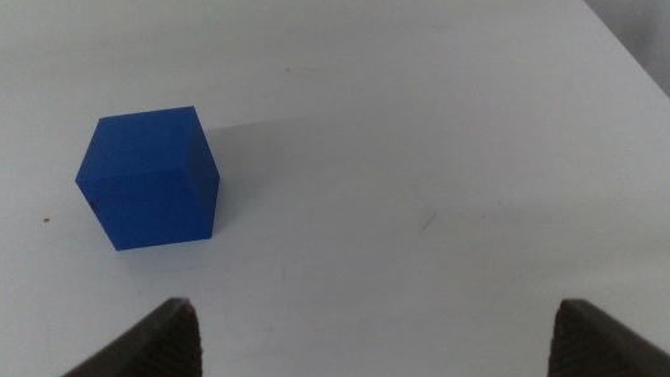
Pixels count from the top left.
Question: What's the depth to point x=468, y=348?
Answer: Estimated at 247 millimeters.

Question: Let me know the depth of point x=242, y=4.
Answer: 519 millimeters, roughly.

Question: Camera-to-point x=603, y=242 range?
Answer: Close to 279 millimeters.

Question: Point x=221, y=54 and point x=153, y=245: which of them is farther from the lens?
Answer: That would be point x=221, y=54.

